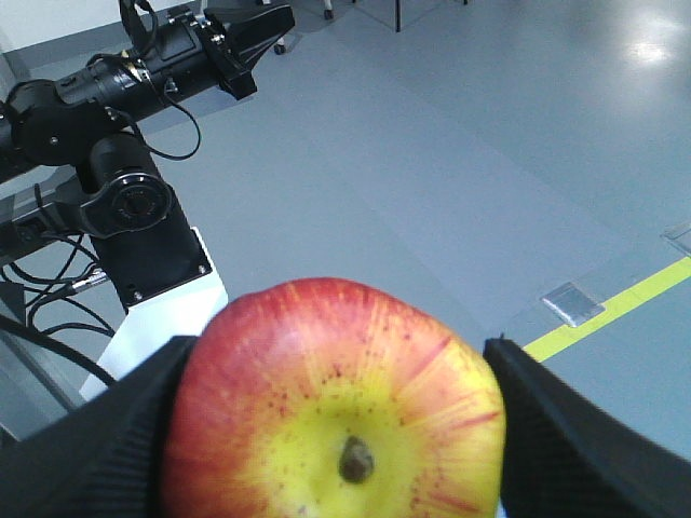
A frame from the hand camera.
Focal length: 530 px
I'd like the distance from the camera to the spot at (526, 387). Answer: about 0.097m
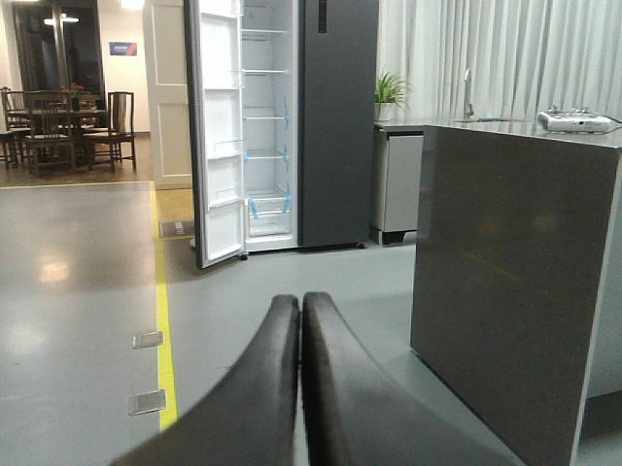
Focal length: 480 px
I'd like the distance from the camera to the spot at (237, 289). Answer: about 2.514m
